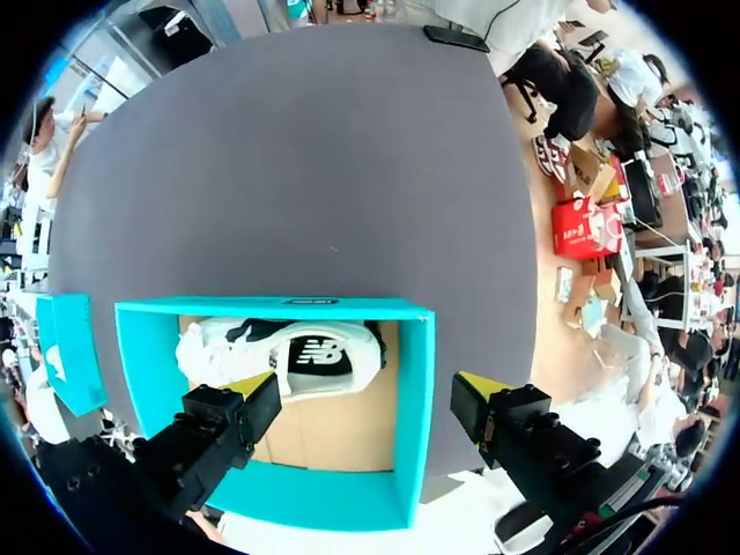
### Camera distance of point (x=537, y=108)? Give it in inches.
43.2 inches.

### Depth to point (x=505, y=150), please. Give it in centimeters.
33.4 centimeters.

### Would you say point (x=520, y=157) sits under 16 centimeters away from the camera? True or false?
False.

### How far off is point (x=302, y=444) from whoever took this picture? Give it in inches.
12.5 inches.

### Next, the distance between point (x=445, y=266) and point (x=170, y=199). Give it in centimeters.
48.6 centimeters.

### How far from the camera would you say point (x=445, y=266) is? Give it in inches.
13.0 inches.

